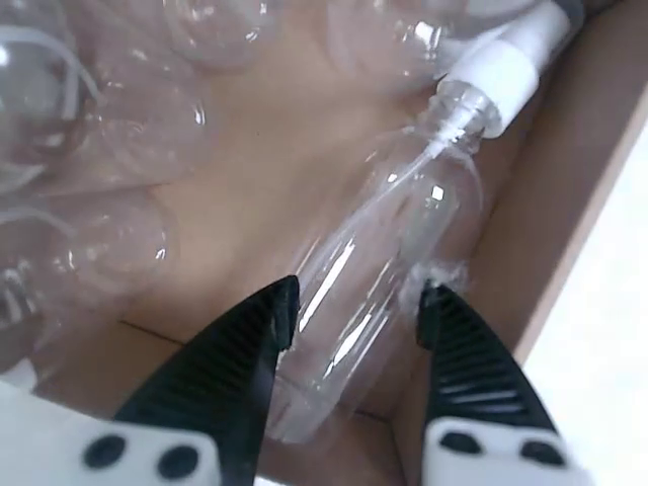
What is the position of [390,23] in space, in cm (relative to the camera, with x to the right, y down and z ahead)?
(1.9, -7.1, 14.9)

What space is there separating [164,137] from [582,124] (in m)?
0.131

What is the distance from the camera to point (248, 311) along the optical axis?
0.119 metres

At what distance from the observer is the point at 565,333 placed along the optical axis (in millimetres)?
166

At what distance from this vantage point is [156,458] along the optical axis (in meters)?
0.072

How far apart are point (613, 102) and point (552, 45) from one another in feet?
0.118

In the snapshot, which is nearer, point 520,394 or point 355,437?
point 520,394

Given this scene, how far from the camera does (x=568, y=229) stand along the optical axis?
11.4cm

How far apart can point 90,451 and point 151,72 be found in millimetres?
126

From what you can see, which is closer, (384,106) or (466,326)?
(466,326)

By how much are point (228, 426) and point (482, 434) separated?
45 mm

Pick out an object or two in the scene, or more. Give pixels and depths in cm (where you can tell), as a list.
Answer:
- cardboard box [582, 193]: 11.4 cm
- clear bottle [390, 244]

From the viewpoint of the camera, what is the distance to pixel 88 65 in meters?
0.155

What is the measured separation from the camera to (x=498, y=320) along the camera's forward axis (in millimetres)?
129

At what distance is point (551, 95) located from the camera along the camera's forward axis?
0.508ft

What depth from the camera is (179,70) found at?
0.157 m

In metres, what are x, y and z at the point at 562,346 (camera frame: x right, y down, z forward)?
(0.084, 0.038, 0.167)
